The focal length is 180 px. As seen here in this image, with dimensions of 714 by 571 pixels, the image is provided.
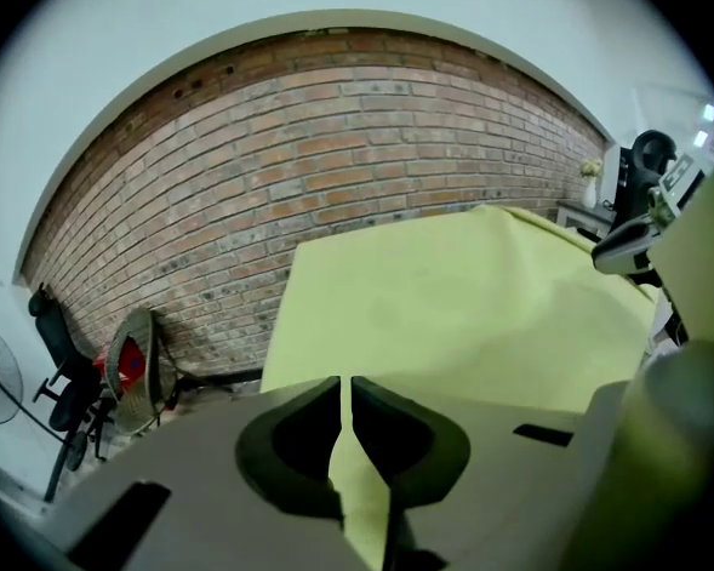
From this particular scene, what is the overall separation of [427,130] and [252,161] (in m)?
0.610

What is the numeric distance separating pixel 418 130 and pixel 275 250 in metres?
0.677

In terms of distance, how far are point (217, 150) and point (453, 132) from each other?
2.758ft

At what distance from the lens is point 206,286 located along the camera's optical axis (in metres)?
0.613

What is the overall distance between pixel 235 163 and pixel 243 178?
58 mm

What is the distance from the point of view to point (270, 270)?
65.7 cm

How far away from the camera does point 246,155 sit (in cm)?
44.8

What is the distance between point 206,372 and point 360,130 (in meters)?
1.431

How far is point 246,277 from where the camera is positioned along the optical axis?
64.3 cm

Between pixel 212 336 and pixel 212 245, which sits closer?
pixel 212 245

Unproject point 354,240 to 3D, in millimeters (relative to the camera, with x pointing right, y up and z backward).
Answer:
(-6, 118, -474)

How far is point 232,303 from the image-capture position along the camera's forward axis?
680 mm

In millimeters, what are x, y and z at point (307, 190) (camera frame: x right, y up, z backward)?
(-162, 315, -555)

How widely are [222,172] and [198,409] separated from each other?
1.284 metres

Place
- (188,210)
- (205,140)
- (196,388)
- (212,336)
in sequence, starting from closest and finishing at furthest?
(205,140)
(188,210)
(212,336)
(196,388)

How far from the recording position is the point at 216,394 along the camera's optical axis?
2.765 feet

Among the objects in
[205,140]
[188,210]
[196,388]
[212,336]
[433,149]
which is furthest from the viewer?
[196,388]

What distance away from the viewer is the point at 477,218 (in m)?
0.503

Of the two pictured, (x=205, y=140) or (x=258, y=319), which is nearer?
(x=205, y=140)

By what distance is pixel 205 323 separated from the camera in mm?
688

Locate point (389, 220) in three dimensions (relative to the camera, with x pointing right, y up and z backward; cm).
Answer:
(12.6, 24.9, -67.1)

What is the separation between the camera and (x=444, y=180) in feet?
2.084

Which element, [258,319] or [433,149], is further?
[258,319]
